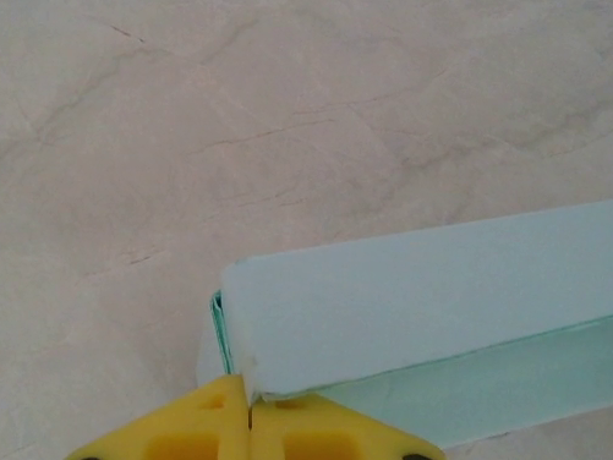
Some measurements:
> In the gripper's frame of reference, is the paper box @ <437, 297> up or down from the jaws' axis, and how much, in mm? A rough figure will do. Use a full sentence.
In the gripper's frame, the paper box @ <437, 297> sits relative to its pointing line, up or down, at 16 millimetres up.
> Quick one: lateral offset from the jaws to the paper box @ <437, 297>, in mm? A rough figure will do. Use a full sentence.
The horizontal offset in the image from the tool tip to the paper box @ <437, 297> is 38 millimetres right.
> How far into the scene is the paper box @ <437, 297>, counting from the camera, in mm? A rough figure will do. Use a full sentence.
The range from the camera to the paper box @ <437, 297> is 97 millimetres.
